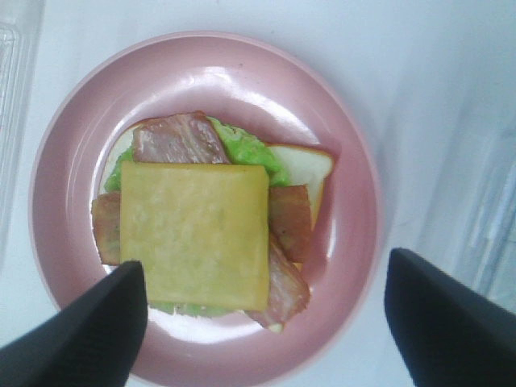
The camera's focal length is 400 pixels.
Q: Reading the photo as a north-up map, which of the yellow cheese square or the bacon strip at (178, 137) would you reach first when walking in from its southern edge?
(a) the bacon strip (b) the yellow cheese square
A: b
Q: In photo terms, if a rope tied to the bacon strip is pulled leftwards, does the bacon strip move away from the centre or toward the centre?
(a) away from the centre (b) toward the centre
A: a
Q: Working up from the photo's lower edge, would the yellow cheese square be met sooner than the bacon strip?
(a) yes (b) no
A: a
